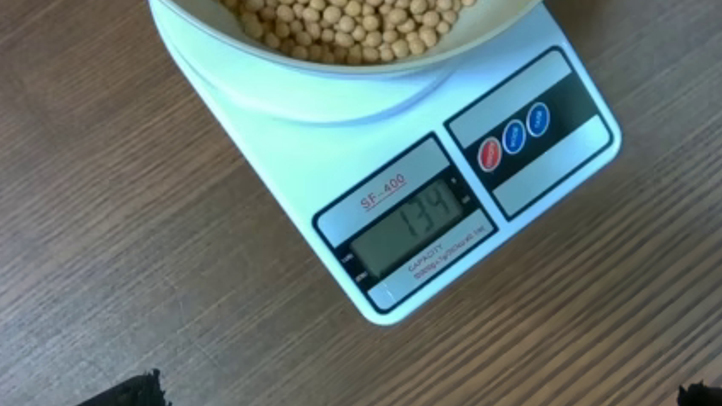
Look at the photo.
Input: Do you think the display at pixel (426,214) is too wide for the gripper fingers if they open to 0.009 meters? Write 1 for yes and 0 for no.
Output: 1
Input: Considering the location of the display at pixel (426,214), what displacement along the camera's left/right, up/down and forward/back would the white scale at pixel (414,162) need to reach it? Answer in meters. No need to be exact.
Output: Right 0.01 meters, down 0.02 meters, forward 0.00 meters.
